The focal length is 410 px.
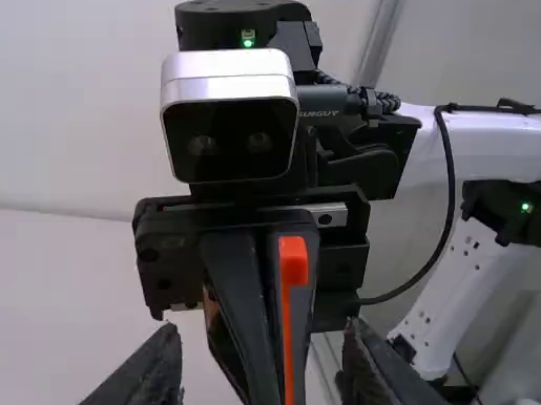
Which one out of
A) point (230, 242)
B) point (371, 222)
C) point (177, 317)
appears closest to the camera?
point (230, 242)

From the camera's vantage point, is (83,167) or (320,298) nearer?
(320,298)

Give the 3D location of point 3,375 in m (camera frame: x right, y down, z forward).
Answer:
(-0.370, 0.240, 0.560)

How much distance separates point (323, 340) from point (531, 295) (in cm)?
100.1

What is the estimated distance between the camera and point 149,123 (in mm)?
872

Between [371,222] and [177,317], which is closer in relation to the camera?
[177,317]

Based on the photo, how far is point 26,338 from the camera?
24.41 inches

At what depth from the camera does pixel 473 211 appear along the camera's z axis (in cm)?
43.9

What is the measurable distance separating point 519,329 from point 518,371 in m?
0.225

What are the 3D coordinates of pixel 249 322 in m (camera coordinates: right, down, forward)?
(-0.007, 0.039, 0.134)

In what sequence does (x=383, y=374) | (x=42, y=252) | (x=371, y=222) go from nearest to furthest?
(x=383, y=374), (x=42, y=252), (x=371, y=222)

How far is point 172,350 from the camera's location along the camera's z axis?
0.278 feet

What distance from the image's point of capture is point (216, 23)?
0.190 metres

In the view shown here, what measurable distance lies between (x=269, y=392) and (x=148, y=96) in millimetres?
813

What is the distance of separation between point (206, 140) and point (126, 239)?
2.741 feet

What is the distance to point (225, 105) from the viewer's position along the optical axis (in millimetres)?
123

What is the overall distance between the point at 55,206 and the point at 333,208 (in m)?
0.906

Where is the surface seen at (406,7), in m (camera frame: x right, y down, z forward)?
(0.282, -0.407, 0.847)

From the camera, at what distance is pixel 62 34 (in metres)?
0.757

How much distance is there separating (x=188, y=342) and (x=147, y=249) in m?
0.583

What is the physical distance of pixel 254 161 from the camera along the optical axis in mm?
148

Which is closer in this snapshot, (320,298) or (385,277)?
(320,298)

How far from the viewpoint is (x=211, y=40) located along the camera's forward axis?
191 mm
